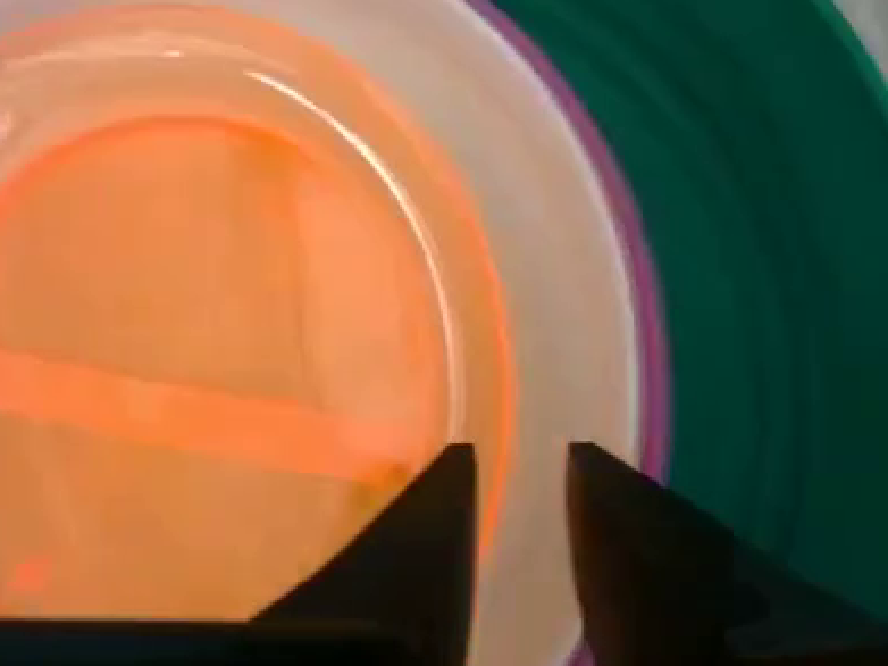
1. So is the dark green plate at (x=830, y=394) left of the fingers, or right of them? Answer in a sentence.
Compared with the jaws, the dark green plate at (x=830, y=394) is off to the right.
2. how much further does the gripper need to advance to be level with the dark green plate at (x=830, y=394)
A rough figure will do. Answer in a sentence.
The forward distance from the fingertips along the gripper's pointing direction to the dark green plate at (x=830, y=394) is 3 cm.
